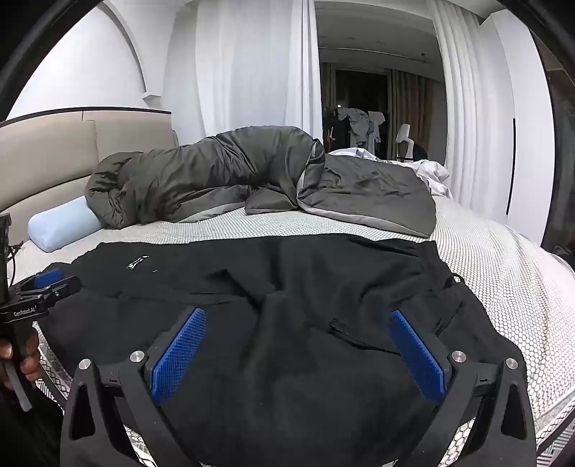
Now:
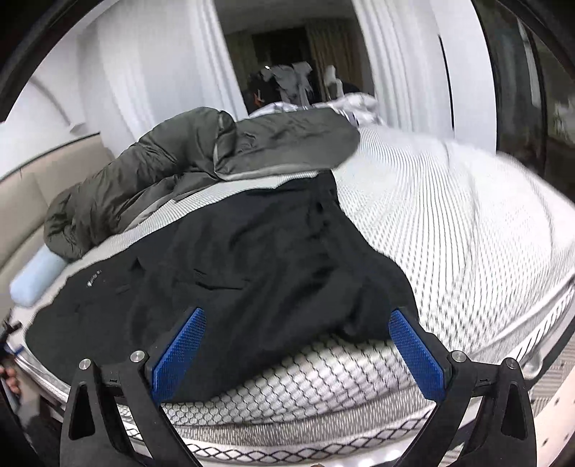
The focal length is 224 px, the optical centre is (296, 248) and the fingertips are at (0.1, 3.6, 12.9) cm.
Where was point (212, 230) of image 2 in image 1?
[329, 270]
